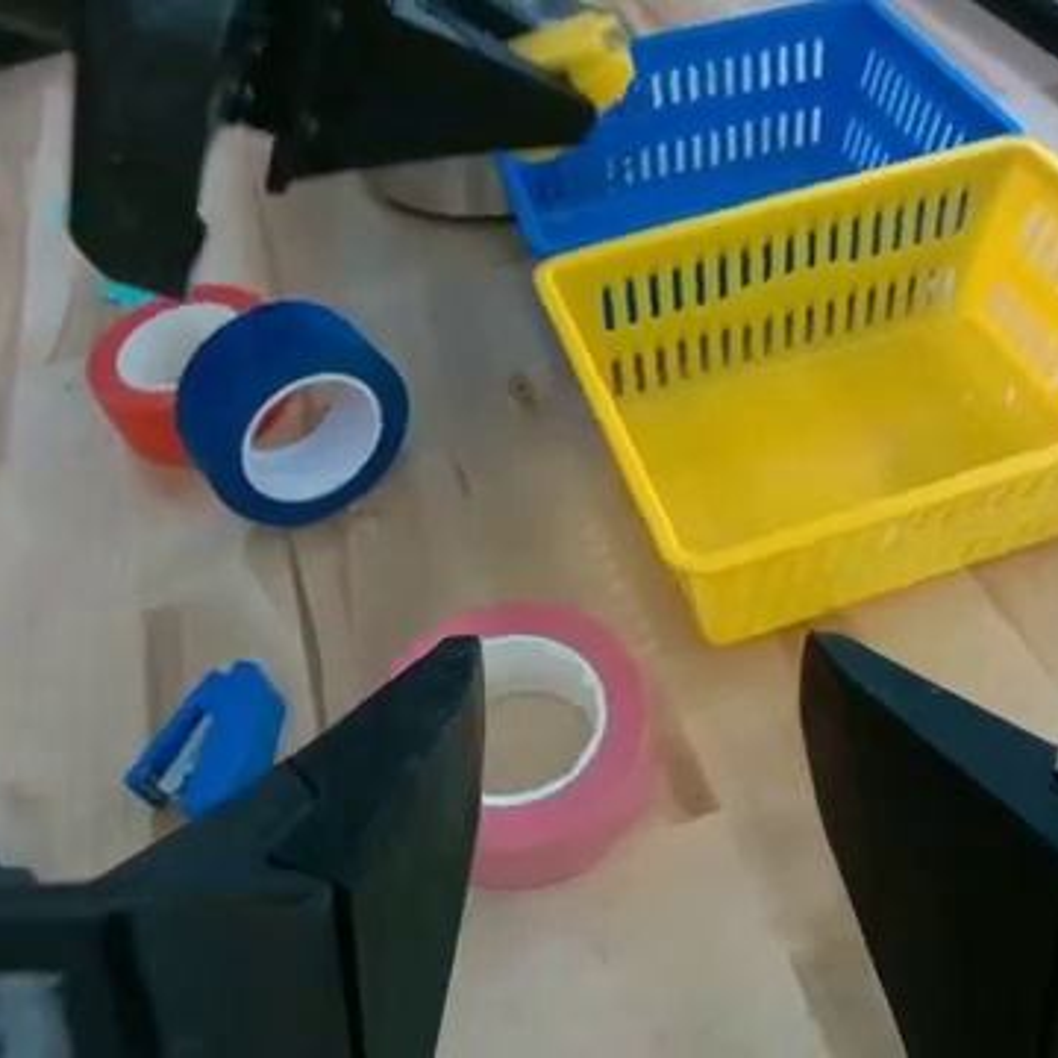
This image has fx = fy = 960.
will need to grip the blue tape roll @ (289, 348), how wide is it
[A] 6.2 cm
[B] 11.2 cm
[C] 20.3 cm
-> [A]
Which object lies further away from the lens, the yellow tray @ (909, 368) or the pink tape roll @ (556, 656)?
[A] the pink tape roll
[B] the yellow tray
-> [B]
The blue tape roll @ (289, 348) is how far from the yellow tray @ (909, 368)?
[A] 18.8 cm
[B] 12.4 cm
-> [A]
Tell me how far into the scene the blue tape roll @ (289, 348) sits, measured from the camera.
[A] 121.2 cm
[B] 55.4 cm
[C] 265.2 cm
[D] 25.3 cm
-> [D]
